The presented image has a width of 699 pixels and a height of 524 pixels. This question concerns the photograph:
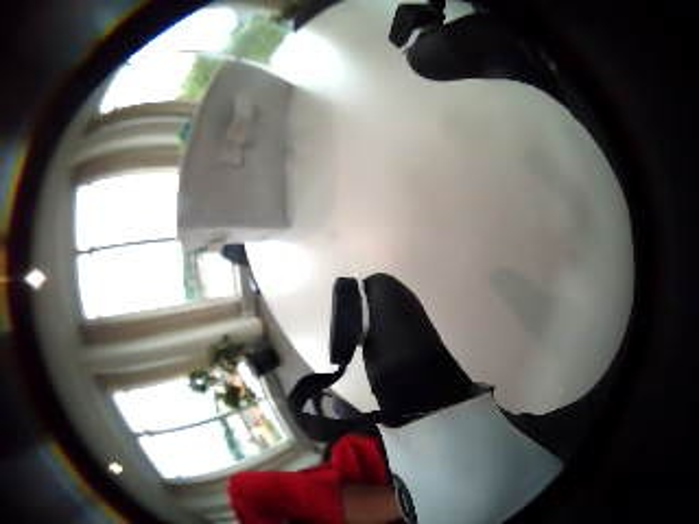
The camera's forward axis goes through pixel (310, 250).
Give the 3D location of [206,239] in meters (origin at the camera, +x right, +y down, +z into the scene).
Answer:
(-0.176, -0.021, 0.256)

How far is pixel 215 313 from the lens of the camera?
7.222 feet

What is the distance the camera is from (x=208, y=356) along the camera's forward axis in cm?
170.7

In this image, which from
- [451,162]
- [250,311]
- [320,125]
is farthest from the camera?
[250,311]

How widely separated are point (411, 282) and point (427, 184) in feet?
0.295

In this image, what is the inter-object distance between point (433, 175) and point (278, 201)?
226mm

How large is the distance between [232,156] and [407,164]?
0.233 m

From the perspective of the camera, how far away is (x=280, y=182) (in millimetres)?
276

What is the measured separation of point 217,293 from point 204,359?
1085 mm

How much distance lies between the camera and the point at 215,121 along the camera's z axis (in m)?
0.195

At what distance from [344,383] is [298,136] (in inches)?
15.95

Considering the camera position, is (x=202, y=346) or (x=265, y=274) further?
(x=202, y=346)

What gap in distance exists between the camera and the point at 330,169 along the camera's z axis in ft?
0.679

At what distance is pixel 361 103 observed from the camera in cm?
15.6

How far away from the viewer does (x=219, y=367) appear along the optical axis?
5.668ft

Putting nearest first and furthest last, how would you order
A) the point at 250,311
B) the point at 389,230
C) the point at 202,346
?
1. the point at 389,230
2. the point at 202,346
3. the point at 250,311

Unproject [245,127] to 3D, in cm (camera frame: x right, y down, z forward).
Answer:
(-10.6, -20.1, 22.4)

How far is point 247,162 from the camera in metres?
0.236

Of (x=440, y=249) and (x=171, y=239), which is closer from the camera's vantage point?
(x=440, y=249)

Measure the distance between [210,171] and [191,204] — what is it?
0.055 meters

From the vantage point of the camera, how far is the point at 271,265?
35.8cm

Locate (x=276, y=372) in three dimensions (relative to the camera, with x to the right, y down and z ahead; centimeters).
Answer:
(-51.9, 181.6, 215.7)

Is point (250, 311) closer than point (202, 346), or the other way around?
point (202, 346)
